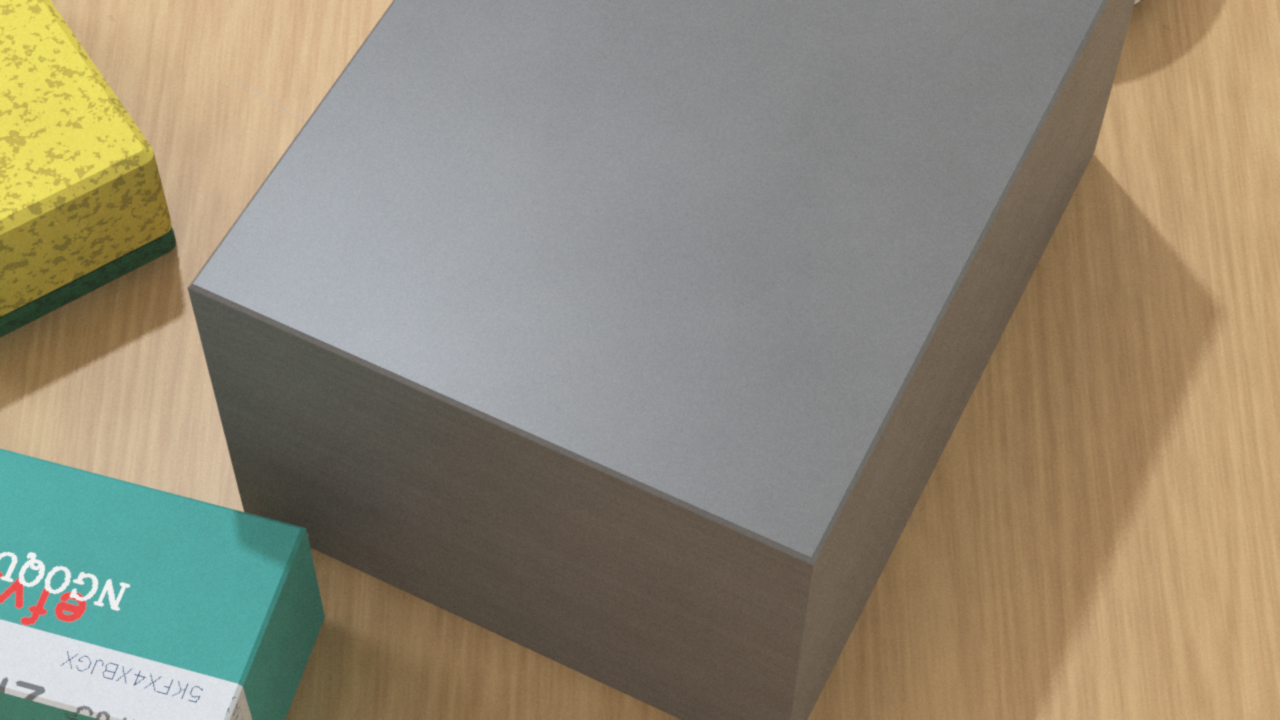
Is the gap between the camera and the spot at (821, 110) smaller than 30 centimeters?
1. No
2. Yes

1

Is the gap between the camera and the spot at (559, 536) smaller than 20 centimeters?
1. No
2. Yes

1

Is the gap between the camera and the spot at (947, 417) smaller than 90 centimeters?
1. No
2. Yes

2

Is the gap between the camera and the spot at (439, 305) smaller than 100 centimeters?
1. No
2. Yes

2

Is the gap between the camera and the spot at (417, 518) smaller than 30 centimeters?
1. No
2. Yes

1

